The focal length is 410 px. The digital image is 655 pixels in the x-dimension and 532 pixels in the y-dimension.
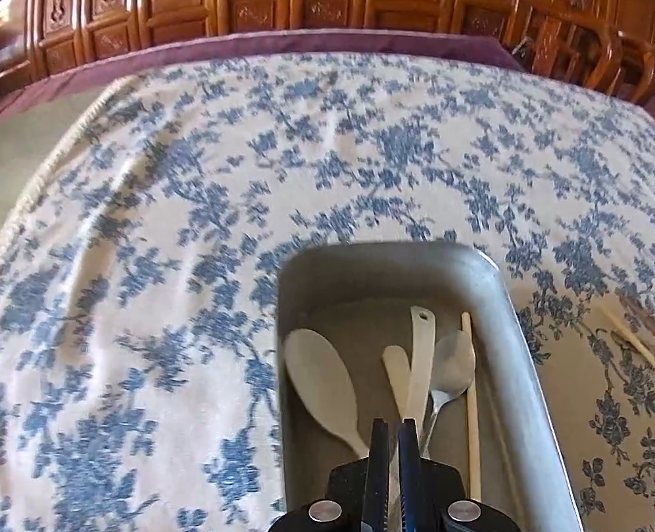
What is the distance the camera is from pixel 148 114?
0.466 m

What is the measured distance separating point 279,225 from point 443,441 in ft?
0.652

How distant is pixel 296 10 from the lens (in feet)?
3.472

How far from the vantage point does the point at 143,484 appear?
7.27 inches

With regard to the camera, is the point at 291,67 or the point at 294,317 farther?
the point at 291,67

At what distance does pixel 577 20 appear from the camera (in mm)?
688

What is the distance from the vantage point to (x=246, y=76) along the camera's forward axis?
1.731 feet

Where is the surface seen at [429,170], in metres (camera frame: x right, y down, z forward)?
(0.092, -0.091, 0.363)

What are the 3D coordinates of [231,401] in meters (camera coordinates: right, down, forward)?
(-0.057, 0.075, 0.219)

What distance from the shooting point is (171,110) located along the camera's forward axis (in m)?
0.466

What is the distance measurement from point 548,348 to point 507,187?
17.8cm

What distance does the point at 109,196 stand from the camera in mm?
341

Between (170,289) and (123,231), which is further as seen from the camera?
(123,231)

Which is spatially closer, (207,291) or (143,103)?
(207,291)

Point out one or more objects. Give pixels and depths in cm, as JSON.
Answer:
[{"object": "blue-flowered cloth", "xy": [396, 160], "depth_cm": 37.6}, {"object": "grey metal tray", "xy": [516, 358], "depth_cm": 18.6}, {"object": "chopstick", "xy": [470, 404], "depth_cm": 20.8}, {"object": "metal spoon", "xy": [450, 364], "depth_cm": 22.3}]

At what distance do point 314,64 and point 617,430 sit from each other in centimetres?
58.5

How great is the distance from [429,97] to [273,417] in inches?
17.11

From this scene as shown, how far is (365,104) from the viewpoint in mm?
460
